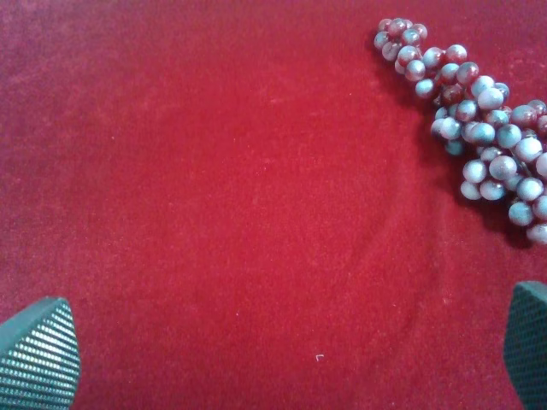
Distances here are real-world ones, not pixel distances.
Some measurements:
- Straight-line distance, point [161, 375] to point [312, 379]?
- 0.102 metres
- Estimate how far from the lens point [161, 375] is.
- 0.354 metres
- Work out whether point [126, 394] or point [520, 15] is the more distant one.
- Point [520, 15]
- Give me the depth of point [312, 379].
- 0.350 metres
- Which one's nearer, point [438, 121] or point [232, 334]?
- Point [232, 334]
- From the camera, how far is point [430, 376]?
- 0.350 metres
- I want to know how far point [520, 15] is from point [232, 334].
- 0.453 metres
